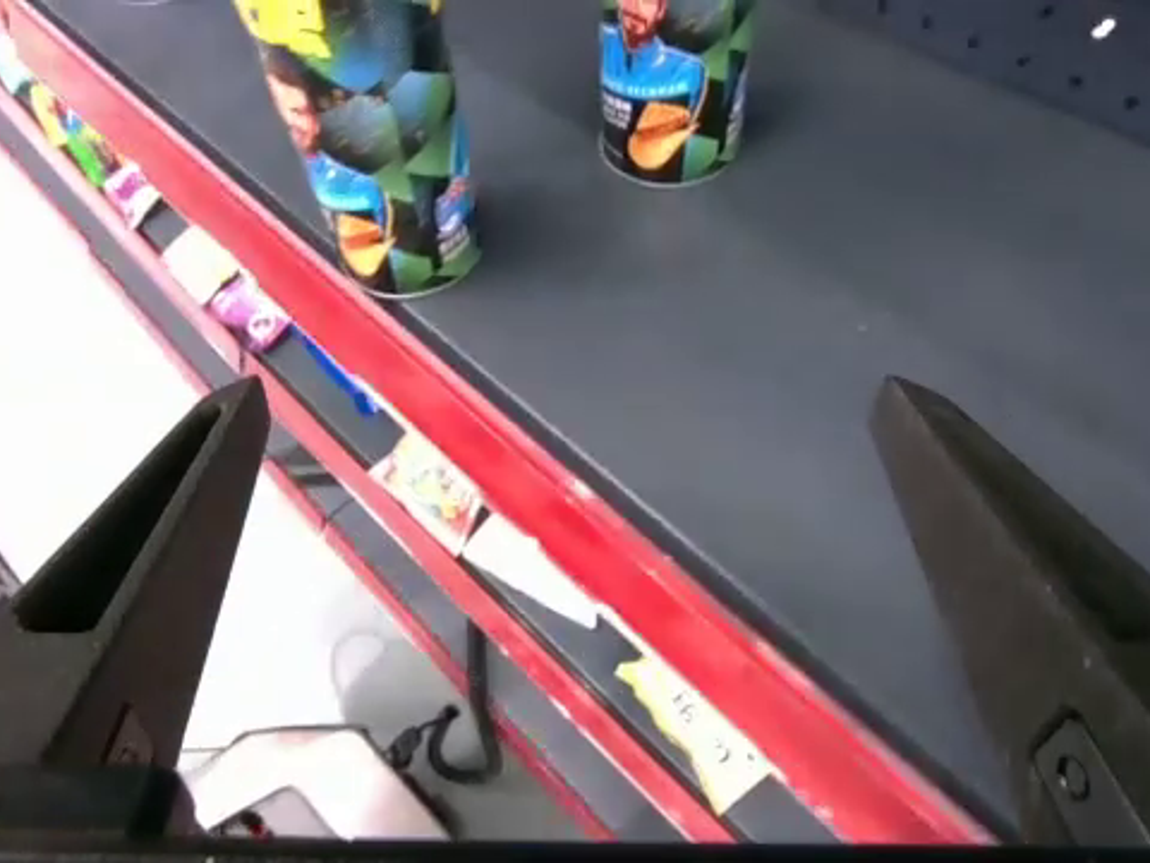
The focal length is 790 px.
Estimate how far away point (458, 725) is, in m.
1.112
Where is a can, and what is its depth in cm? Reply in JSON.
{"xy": [355, 58], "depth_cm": 23.6}
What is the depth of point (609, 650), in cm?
66.5
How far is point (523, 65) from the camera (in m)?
0.430
